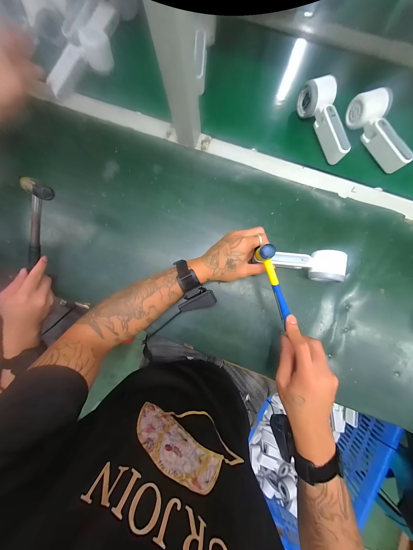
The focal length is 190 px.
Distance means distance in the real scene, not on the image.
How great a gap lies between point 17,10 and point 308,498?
994 millimetres

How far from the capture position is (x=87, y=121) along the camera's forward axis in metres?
0.41

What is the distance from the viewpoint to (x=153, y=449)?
0.705ft

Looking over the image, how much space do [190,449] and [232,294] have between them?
0.811 ft

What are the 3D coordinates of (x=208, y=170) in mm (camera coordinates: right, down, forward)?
(5, -219, 392)

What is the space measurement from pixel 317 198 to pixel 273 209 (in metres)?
0.09

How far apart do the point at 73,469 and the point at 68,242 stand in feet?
1.21

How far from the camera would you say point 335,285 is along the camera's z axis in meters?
0.37

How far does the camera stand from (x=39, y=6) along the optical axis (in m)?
0.38

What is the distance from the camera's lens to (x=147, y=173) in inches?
15.84

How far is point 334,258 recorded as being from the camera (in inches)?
13.39

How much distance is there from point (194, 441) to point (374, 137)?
24.77 inches

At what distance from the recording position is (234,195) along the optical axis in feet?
1.28

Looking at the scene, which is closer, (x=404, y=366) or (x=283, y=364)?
(x=283, y=364)

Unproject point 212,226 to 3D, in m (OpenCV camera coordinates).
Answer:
(0.013, -0.103, 0.393)

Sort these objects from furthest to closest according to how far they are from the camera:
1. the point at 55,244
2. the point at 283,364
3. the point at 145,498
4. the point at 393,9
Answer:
the point at 393,9, the point at 55,244, the point at 283,364, the point at 145,498

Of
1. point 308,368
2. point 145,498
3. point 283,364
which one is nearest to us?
point 145,498

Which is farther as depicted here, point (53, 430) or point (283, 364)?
point (283, 364)

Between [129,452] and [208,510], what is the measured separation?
0.10m

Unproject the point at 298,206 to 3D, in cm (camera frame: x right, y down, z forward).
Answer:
(18.9, -14.2, 38.5)

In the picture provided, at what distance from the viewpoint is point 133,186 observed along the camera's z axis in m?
0.40

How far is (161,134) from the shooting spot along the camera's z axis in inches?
15.93

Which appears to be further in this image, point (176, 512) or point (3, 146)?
point (3, 146)
